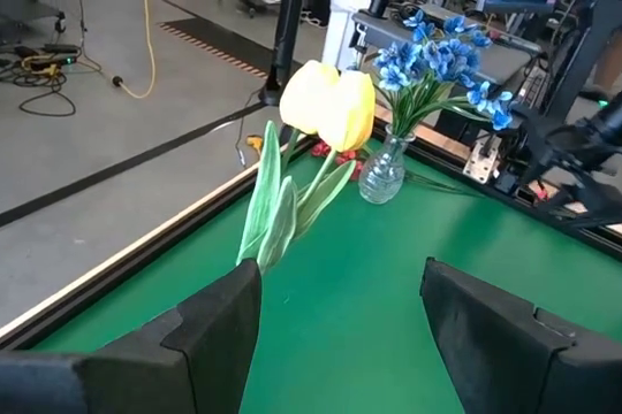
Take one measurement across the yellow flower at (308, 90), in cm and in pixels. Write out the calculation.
Physical size ~ 4.3 cm
Edge pixels: (293, 125), (320, 63)
Apparent size = sqrt((320 - 293)**2 + (125 - 63)**2) = 68 px
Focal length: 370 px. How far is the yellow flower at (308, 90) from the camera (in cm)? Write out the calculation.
Depth = focal length * physical size / apparent size = 370 * 4.3 / 68 = 23.4 cm
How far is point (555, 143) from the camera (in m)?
0.512
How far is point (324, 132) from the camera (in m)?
0.223
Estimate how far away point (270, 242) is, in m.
0.235
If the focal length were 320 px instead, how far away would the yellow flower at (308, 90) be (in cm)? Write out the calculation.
Depth = focal length * physical size / apparent size = 320 * 4.3 / 68 = 20.2 cm
